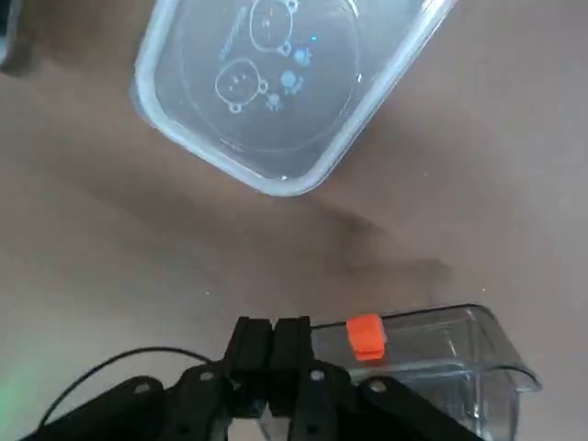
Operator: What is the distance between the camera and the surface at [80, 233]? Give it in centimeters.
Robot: 23.7 cm
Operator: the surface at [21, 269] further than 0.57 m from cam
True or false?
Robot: false
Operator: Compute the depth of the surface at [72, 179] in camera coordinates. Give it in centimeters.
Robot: 21.8 cm
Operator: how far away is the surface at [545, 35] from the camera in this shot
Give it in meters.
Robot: 0.164 m
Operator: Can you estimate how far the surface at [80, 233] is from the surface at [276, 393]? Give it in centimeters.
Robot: 19.2 cm
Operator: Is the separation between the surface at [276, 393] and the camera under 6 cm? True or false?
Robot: false
